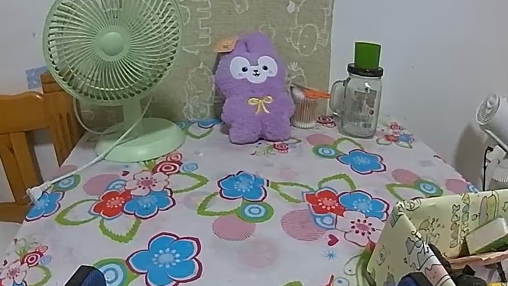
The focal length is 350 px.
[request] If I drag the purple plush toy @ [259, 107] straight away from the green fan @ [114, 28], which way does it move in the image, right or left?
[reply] right
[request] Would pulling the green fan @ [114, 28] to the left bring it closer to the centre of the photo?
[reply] no
